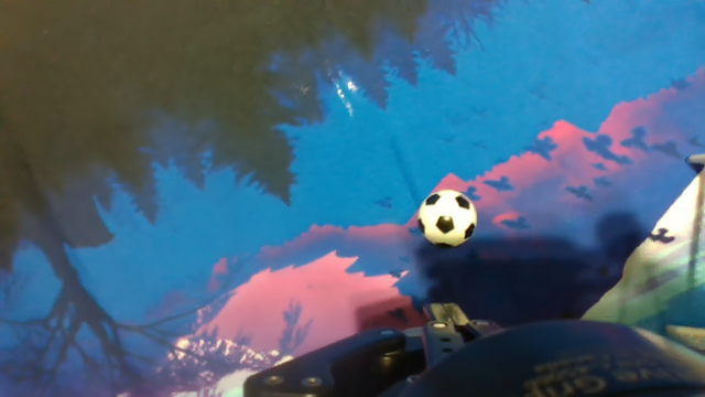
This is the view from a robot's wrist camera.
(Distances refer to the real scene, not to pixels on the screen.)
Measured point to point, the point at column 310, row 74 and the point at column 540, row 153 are 16 cm apart.
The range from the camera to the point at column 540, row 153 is 32 cm.
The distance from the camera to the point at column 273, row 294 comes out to 33 cm.
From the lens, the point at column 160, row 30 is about 32 cm away.
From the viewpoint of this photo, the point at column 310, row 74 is 32 cm away.
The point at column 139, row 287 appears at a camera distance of 34 cm.
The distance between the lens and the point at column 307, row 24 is 32 cm.
